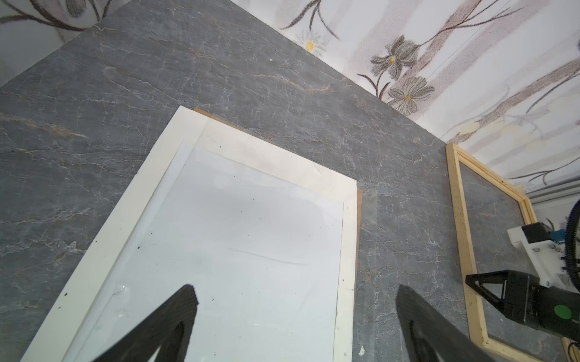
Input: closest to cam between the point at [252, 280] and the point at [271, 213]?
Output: The point at [252, 280].
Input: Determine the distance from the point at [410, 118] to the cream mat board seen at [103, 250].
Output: 68.3 centimeters.
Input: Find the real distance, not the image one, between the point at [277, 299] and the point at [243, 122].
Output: 24.3 centimeters.
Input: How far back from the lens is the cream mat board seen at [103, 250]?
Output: 19.6 centimeters.
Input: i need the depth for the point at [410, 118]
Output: 58.1 centimeters.
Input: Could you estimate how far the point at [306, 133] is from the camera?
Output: 37.0 centimeters.
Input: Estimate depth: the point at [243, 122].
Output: 32.3 centimeters.
